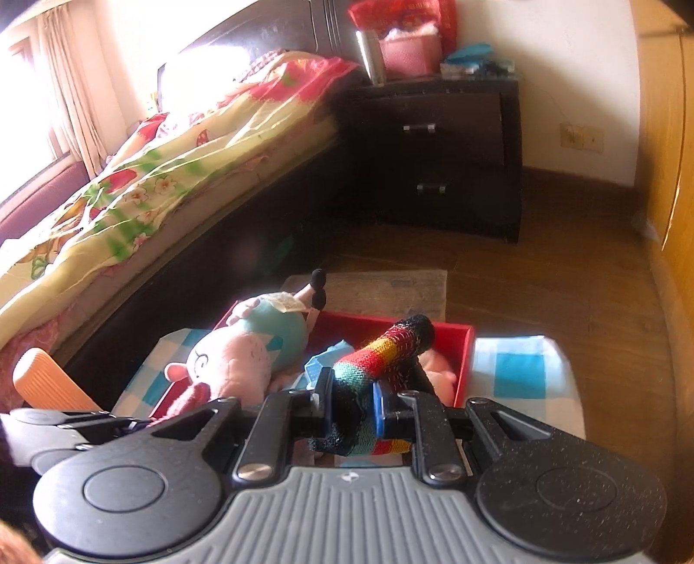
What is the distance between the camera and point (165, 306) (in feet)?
1.92

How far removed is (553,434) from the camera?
63mm

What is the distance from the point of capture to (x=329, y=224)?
1.16 meters

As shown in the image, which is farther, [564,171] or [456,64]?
[564,171]

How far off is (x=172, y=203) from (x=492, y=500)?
2.139ft

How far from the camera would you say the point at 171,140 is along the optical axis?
74.3 centimetres

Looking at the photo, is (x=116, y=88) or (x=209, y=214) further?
(x=116, y=88)

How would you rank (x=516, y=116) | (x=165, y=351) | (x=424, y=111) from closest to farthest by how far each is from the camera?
(x=165, y=351) < (x=516, y=116) < (x=424, y=111)

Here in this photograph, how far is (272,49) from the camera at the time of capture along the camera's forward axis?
1039 millimetres

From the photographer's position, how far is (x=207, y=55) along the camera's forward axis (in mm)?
1217

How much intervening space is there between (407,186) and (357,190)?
0.19 meters

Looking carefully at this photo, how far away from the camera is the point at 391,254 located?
38.23 inches

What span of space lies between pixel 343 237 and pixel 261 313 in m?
0.87

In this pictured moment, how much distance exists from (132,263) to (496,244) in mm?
934

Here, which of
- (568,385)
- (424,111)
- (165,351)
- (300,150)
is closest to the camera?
(568,385)

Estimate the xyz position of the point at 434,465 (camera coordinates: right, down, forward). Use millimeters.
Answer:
(17, 33, 59)

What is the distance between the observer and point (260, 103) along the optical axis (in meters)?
0.82

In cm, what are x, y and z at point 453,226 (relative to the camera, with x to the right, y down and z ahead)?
(32.6, -23.5, 96.1)

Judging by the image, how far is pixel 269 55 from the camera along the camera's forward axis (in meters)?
0.99

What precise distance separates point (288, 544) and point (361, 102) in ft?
3.25

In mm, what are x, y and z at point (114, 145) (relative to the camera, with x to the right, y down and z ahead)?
(-2014, -1338, 1988)

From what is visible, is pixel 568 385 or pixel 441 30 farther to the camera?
pixel 441 30

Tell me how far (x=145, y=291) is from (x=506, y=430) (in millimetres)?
641
